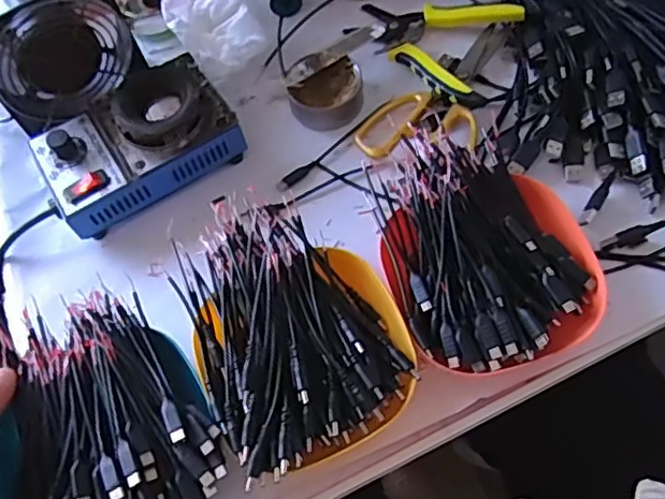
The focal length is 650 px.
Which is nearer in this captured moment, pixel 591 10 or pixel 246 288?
pixel 246 288

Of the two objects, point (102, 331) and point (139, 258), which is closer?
point (102, 331)

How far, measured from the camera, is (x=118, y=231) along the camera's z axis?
52.0 centimetres

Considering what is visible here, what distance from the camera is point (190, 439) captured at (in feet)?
1.299

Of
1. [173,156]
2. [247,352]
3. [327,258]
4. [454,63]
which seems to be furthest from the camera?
[454,63]

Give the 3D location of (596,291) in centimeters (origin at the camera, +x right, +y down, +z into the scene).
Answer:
(17.6, 2.8, 42.7)

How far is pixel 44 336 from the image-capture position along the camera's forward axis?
17.30 inches

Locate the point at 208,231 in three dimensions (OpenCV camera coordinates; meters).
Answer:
(-0.087, -0.013, 0.463)

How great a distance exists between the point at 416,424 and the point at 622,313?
0.164 meters

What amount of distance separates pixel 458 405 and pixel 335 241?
152 millimetres

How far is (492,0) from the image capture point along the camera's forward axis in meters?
0.571

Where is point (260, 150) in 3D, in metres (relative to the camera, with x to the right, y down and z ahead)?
(-0.059, -0.082, 0.544)

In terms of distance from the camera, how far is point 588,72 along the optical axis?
19.84 inches

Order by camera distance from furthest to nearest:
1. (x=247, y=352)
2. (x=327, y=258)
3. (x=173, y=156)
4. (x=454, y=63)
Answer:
1. (x=454, y=63)
2. (x=173, y=156)
3. (x=327, y=258)
4. (x=247, y=352)

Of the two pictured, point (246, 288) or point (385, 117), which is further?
point (385, 117)

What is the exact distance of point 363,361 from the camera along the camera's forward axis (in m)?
0.408

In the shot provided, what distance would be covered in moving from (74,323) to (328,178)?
0.216m

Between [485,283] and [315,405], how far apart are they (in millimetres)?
134

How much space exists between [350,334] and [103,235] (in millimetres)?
229

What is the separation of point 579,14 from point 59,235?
457 mm

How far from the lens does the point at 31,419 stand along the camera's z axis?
42.0cm

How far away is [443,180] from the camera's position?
44.7 cm

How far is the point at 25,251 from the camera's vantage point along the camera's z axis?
518mm
